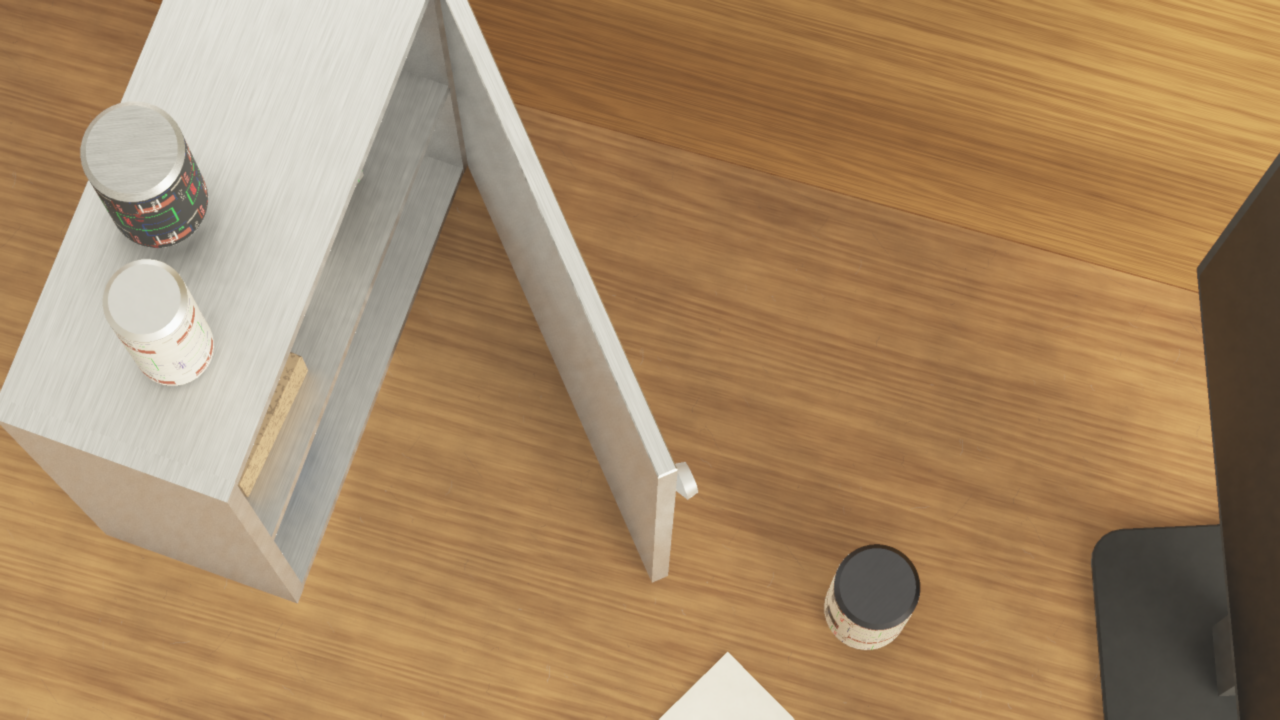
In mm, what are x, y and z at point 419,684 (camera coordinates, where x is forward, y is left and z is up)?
(2462, 175, -257)

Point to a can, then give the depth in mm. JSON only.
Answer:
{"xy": [872, 596], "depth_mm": 2356}

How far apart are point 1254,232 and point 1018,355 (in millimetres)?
363

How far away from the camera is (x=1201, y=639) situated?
8.082 ft

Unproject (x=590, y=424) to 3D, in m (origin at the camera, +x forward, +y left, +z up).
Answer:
(2.419, 0.039, -0.050)

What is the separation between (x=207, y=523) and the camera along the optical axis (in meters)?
2.18

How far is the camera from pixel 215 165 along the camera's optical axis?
82.09 inches

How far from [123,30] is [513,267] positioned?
38.5 centimetres

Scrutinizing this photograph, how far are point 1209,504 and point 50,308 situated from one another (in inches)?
38.01

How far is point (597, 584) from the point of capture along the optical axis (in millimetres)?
2480

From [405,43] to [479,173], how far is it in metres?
0.37

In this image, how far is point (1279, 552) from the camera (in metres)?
2.16

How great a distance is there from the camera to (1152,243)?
2.88 metres

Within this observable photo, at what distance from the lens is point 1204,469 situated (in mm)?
2504

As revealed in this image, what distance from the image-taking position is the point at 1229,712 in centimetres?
245.1

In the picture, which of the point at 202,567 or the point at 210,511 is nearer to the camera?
the point at 210,511

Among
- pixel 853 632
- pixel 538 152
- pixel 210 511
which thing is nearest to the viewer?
pixel 210 511

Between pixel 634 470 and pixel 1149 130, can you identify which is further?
pixel 1149 130
